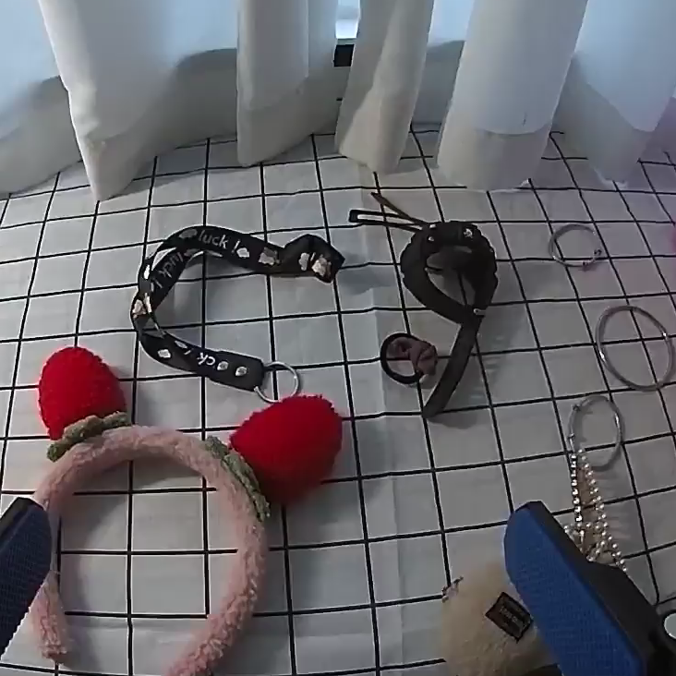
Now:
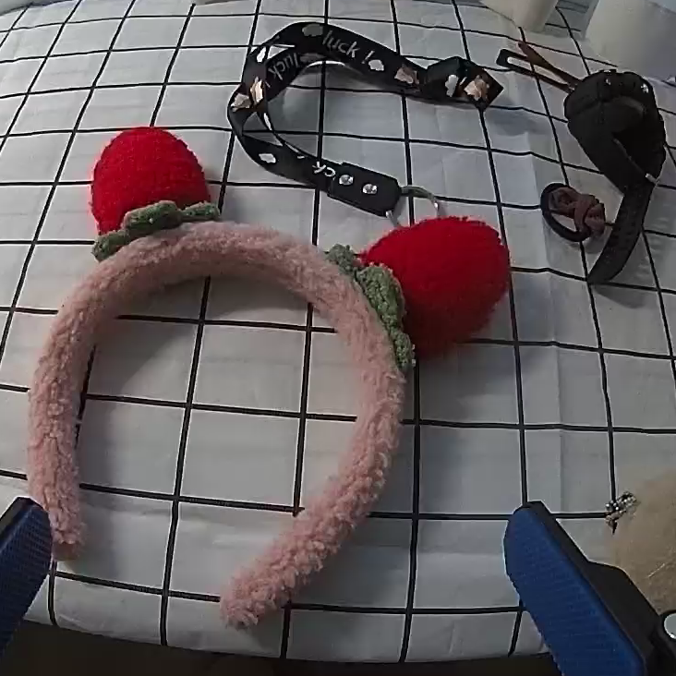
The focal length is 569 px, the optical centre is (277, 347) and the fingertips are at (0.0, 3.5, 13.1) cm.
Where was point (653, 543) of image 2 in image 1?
[464, 620]
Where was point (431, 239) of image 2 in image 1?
[275, 423]
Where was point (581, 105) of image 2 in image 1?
[410, 262]
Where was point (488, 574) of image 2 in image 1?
[349, 648]
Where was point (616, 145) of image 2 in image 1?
[448, 287]
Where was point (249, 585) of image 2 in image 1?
[178, 669]
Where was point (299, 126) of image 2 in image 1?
[187, 319]
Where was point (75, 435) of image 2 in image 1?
[56, 581]
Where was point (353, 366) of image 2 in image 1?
[230, 520]
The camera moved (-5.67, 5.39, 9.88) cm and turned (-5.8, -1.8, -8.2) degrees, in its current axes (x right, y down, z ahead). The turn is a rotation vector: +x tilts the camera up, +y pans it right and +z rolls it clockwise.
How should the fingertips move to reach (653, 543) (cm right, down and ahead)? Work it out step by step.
Match in image 1: (464, 620)
Lens distortion: too large to triangulate
Depth by eye ≈ 17.1 cm
Right of the camera ≈ 14.2 cm
Down from the camera ≈ 7.4 cm
From the fingertips = (right, down, depth) − fingertips = (14.2, 7.4, 17.1) − (0.0, 3.5, 13.1) = (14.2, 3.9, 4.0) cm
Would closing now pinch that exact spot? no
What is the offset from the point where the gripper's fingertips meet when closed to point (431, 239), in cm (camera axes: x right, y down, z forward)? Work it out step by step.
Match in image 1: (275, 423)
Lens distortion: small
With the camera's turn undone = (275, 423) rotated by (5.8, 1.8, 8.2) degrees = (286, 365)
Shift in x = 286 − 431 = -145 px
Pixels from centre = 286 − 277 = 9 px
Depth = (focal length × move right − pixels from centre × move ahead) ÷ shift = (569 × (-5.67) − 9 × 9.88) ÷ (-145) = (-3226.23 − 88.92) ÷ (-145) = -3315.15 ÷ (-145) = 22.9 cm
Right of the camera ≈ 6.4 cm
Down from the camera ≈ -4.5 cm
From the fingertips = (right, down, depth) − fingertips = (6.4, -4.5, 22.9) − (0.0, 3.5, 13.1) = (6.4, -8.0, 9.8) cm
Would closing now pinch that exact spot? no
